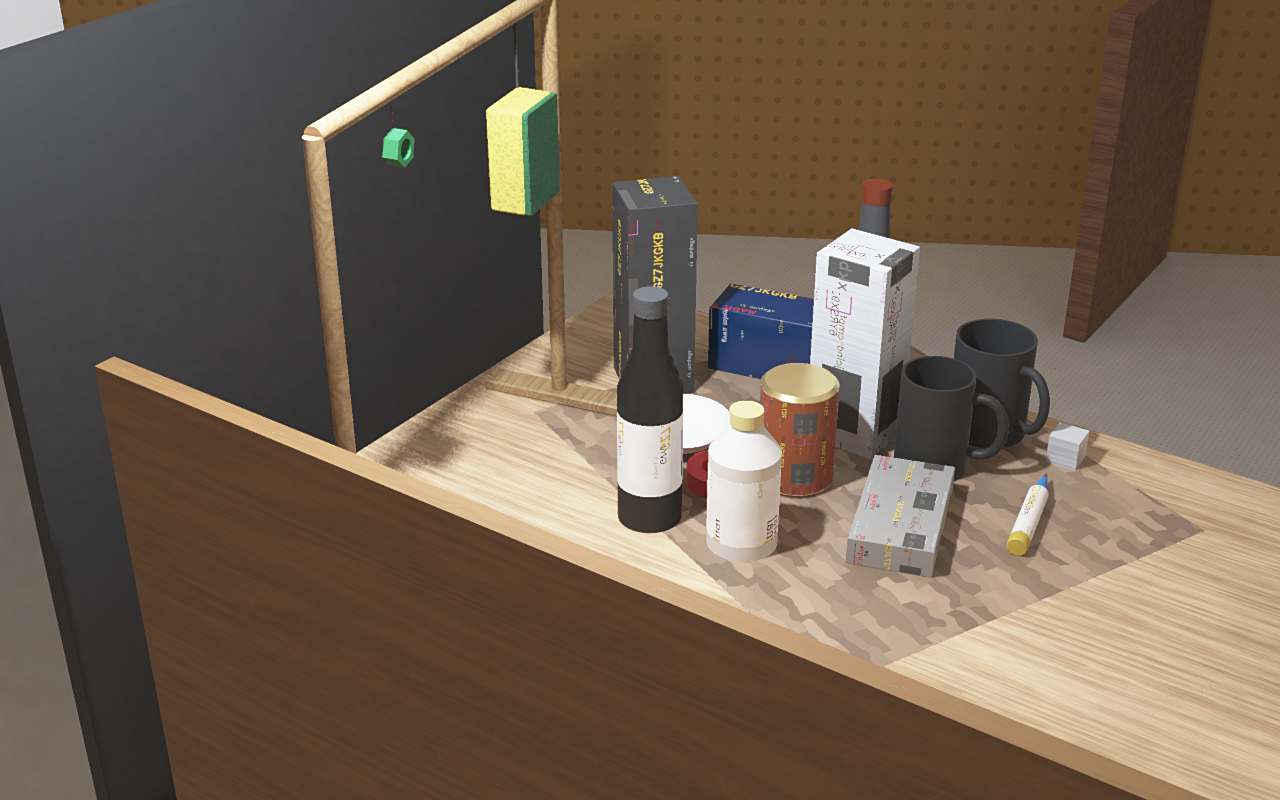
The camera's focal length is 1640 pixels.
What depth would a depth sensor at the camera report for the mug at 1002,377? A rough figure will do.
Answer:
1.6 m
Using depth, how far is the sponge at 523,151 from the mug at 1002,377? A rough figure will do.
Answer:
0.5 m
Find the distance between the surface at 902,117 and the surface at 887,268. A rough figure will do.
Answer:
2.7 m
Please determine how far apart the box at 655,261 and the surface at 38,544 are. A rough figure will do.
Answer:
1.1 m
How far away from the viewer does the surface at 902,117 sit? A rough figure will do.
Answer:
4.1 m
